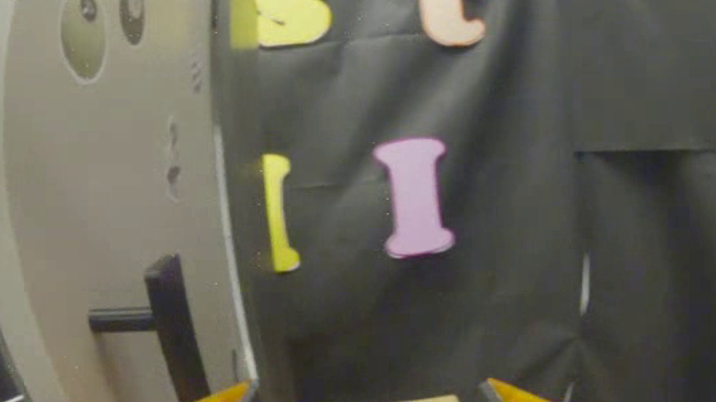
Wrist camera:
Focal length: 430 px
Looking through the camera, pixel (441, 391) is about 108.6 centimetres away.
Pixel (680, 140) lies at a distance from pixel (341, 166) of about 76.1 centimetres.
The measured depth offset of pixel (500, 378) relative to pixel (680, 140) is 41.9 centimetres.
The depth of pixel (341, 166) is 102.7 centimetres.
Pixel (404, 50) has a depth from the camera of 100.2 centimetres.
